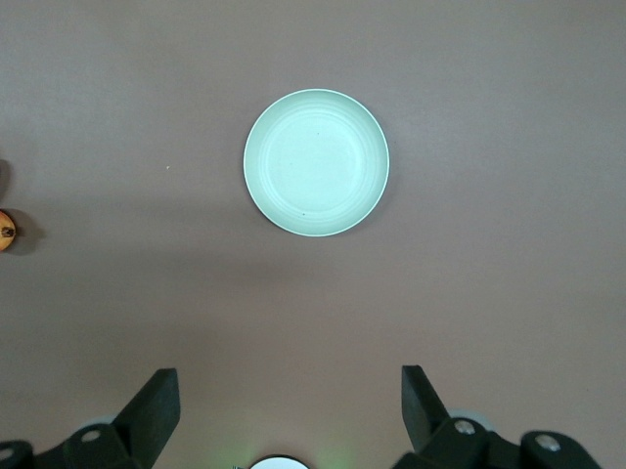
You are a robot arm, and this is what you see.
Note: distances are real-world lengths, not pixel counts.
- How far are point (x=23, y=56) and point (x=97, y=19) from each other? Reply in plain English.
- 0.13 m or so.
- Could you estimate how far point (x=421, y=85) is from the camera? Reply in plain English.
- It's 0.58 m away.
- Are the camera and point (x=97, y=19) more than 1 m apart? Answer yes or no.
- No
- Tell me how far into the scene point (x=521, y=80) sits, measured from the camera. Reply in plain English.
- Its depth is about 0.57 m.
